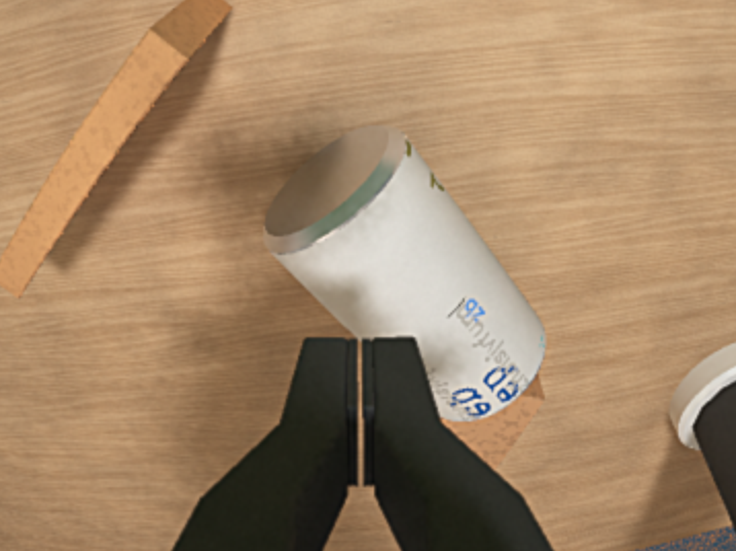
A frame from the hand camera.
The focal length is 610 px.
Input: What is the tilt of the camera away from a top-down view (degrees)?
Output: 37 deg.
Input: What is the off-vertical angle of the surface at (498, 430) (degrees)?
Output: 90 deg.
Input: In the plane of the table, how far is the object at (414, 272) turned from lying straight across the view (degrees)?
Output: 54 deg.
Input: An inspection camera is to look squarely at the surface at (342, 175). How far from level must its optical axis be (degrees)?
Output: 0 deg.
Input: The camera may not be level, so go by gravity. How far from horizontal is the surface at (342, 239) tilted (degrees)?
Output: 4 deg.
